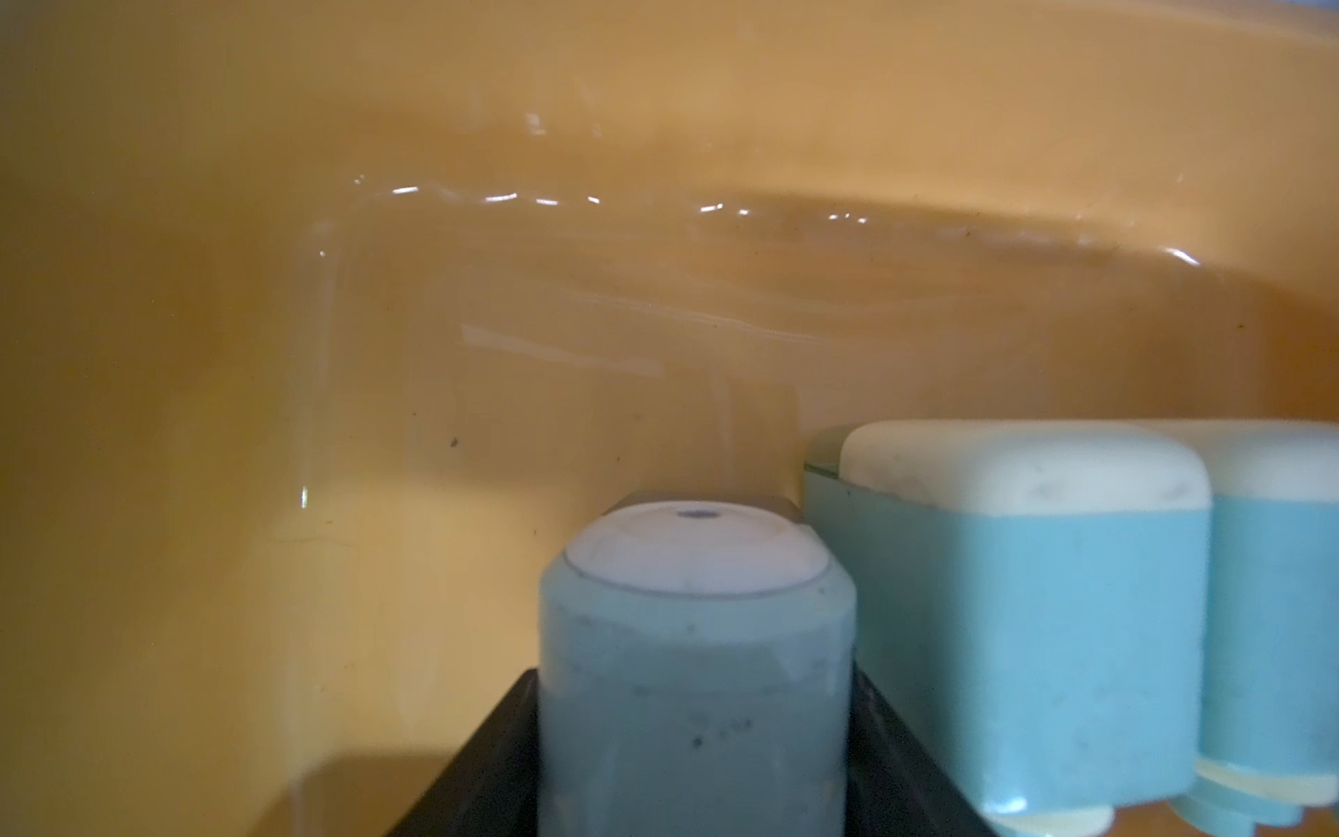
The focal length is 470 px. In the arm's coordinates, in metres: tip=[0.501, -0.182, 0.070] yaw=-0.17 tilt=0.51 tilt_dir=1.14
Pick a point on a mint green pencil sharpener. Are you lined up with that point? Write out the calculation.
Mint green pencil sharpener: at (692, 653)
Spot straight below the gripper: (685, 690)
Gap right in the picture: about -0.004 m
Gap up in the picture: about 0.022 m
Picture right, in the arm's axes = (cos(yaw), sin(yaw)) = (cos(-0.17), sin(-0.17)) = (0.986, -0.169)
Picture up, in the arm's axes = (-sin(yaw), cos(yaw)) = (0.169, 0.986)
Move = gap right * picture right + gap up * picture up = -0.004 * (0.986, -0.169) + 0.022 * (0.169, 0.986) = (0.000, 0.022) m
Target = tip + move = (0.501, -0.182) + (0.000, 0.022) = (0.501, -0.160) m
Distance to move = sqrt(0.000^2 + 0.022^2) = 0.022 m
Lined up (within 0.02 m)? 0.022 >= 0.02, so no
